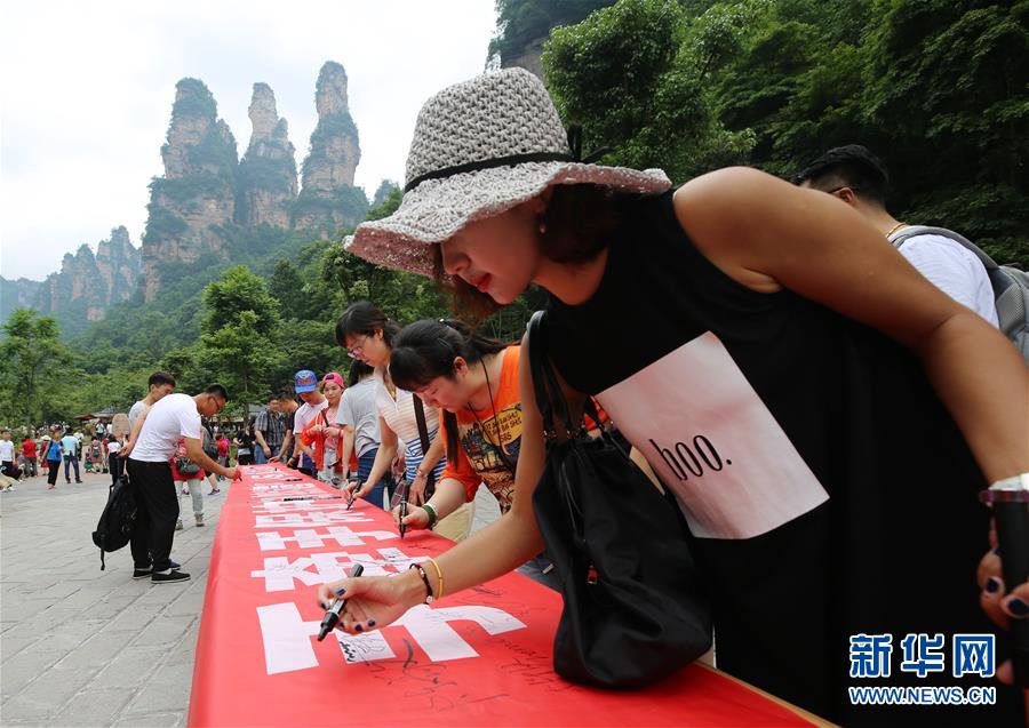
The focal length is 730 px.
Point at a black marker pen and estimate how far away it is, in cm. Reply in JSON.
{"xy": [336, 608], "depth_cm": 109.5}
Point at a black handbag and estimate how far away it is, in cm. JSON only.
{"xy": [614, 554], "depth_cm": 96.5}
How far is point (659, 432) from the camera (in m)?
1.03
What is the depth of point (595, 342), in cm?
105.4
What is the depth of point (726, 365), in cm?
94.8
